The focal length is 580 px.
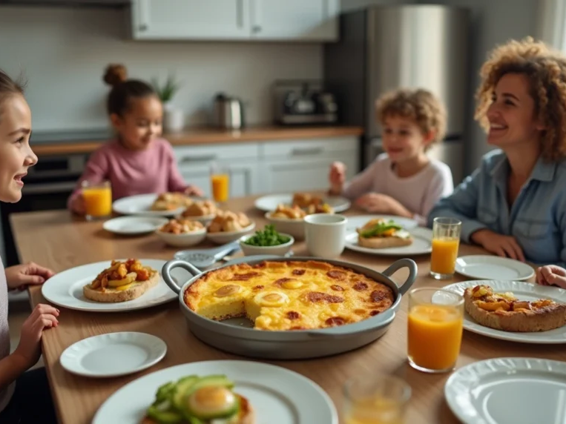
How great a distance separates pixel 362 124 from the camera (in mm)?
4283

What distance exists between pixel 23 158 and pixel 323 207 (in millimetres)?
1078

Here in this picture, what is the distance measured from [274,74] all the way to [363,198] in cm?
266

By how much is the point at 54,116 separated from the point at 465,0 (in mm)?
3201

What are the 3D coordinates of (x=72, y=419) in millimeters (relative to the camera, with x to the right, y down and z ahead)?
(-314, 310, 851)

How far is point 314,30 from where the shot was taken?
4.33 m

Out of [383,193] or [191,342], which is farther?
[383,193]

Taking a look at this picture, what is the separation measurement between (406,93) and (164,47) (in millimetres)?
2309

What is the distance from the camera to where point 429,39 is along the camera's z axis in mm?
4074

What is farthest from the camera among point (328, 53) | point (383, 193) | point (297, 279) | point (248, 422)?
point (328, 53)

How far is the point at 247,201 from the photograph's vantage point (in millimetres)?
2448

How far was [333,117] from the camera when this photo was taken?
4478mm

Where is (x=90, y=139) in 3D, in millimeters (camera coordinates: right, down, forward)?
(-1250, -469, 3707)

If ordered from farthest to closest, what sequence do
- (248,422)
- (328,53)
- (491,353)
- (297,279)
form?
1. (328,53)
2. (297,279)
3. (491,353)
4. (248,422)

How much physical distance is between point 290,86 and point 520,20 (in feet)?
5.74

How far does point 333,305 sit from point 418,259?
564 millimetres

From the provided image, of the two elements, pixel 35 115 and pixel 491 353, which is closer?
pixel 491 353

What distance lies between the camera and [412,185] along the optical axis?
2.62 m

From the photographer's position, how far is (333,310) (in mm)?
1128

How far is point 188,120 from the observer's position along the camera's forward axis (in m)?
4.49

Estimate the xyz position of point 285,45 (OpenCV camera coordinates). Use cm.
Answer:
(2, -135, 466)

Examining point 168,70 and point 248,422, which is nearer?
point 248,422

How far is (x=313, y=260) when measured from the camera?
140cm
